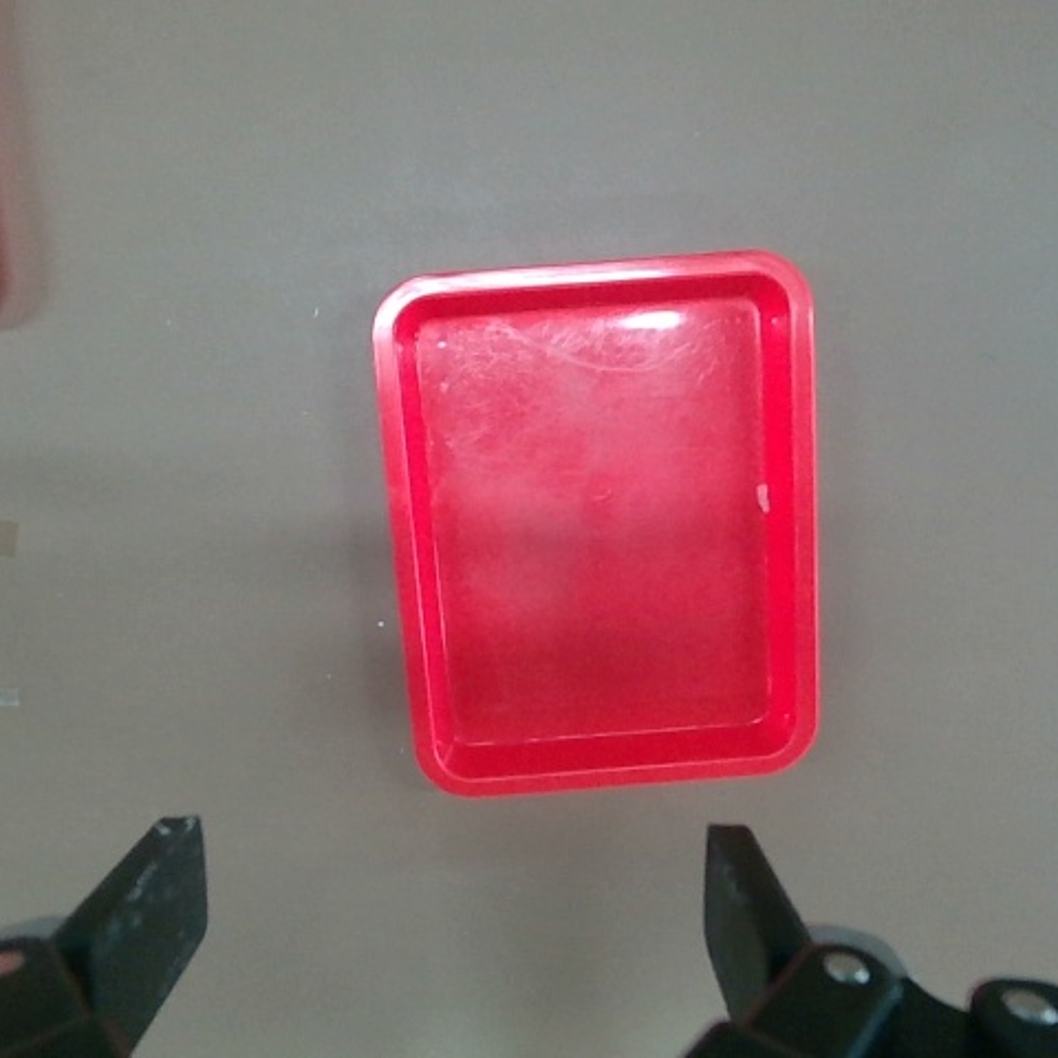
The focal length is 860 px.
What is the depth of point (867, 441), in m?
0.552
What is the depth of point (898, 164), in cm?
52.1
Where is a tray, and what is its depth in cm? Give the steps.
Pixel: (602, 532)
Edge pixels: (588, 265), (628, 784)
Size in the image = √((628 − 588)² + (784 − 265)²) = 521 px
Real size ≈ 32.9 cm
Distance = focal length × real size ÷ size in the image = 860 × 32.9 ÷ 521 = 54.3 cm
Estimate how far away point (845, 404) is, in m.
0.547
